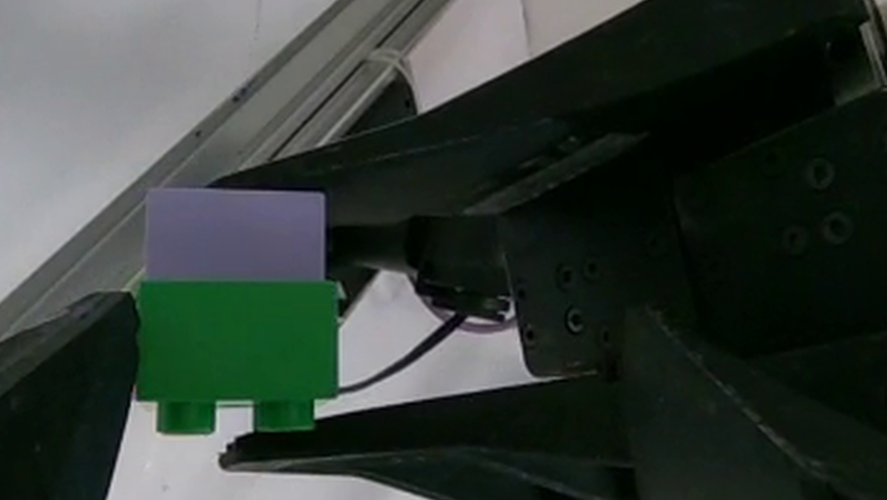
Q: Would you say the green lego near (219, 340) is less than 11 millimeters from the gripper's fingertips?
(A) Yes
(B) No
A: (B)
